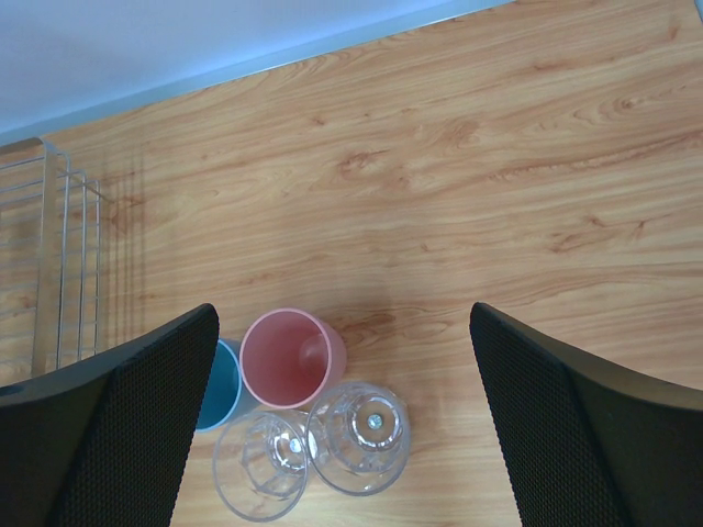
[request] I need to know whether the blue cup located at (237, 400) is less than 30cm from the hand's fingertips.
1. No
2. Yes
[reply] 2.
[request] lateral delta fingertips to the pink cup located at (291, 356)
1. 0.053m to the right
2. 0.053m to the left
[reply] 2.
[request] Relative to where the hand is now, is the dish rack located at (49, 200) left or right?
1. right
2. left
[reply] 2.
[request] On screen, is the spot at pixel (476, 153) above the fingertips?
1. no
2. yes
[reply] 2.
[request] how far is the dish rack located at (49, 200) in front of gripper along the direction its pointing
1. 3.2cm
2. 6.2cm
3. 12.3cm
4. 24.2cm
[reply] 4.
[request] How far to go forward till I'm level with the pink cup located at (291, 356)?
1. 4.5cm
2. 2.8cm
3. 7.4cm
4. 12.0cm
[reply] 4.
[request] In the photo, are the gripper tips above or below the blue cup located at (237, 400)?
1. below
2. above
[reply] 2.
